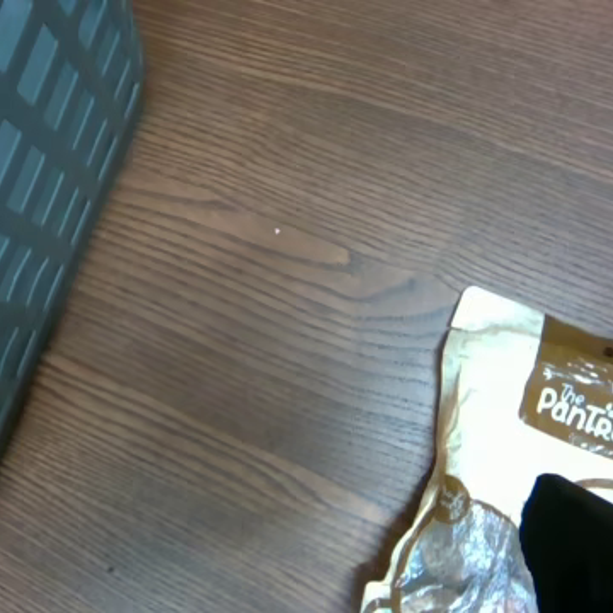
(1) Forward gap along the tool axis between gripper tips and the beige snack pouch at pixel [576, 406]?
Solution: 15.4 centimetres.
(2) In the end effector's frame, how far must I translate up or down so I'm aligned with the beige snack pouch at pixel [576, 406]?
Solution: Down 9.2 centimetres.
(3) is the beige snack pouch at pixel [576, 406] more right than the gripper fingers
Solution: Yes.
